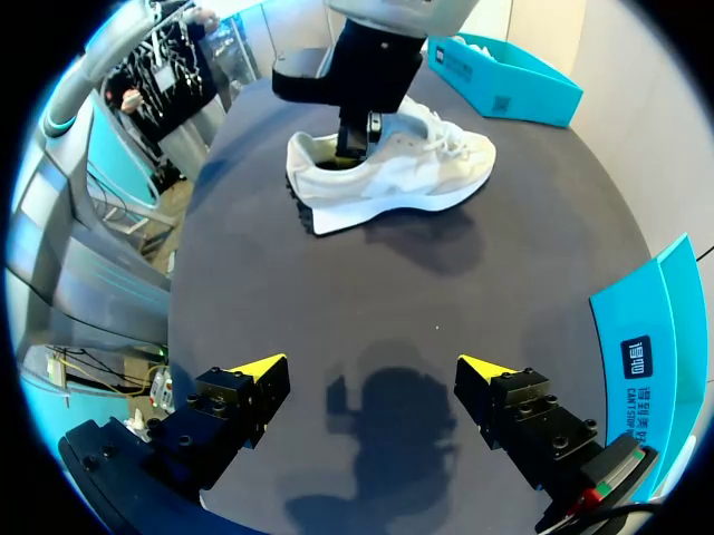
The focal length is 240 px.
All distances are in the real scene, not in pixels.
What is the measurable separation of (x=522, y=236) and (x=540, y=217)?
0.059 meters

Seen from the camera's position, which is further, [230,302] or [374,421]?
[230,302]

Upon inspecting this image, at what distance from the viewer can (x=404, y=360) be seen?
0.236m

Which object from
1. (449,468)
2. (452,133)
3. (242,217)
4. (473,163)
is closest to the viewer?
(449,468)

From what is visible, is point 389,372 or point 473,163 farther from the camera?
point 473,163

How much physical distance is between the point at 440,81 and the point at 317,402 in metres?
0.734

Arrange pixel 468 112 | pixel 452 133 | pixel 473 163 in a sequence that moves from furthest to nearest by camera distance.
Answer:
pixel 468 112 > pixel 473 163 > pixel 452 133

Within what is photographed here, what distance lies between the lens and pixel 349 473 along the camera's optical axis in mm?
192

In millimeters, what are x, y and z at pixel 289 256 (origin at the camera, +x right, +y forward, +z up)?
(-108, 291, 22)

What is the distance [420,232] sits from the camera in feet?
0.944

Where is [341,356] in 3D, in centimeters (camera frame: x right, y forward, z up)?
(-3.3, 24.3, -8.9)

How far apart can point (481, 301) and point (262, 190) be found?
1.196ft

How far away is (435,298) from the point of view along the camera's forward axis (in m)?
0.257

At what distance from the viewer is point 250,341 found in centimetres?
25.4

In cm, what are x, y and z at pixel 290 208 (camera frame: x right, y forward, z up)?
(-12.0, 32.0, 9.6)

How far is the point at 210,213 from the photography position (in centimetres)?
33.9

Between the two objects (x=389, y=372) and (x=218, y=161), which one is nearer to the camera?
(x=389, y=372)

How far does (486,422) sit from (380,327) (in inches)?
7.23

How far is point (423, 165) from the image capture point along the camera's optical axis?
237 millimetres

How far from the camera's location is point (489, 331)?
0.779 ft

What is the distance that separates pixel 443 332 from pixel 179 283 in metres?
0.407

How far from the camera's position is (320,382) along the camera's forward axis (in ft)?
0.766

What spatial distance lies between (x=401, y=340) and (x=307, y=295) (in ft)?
0.393
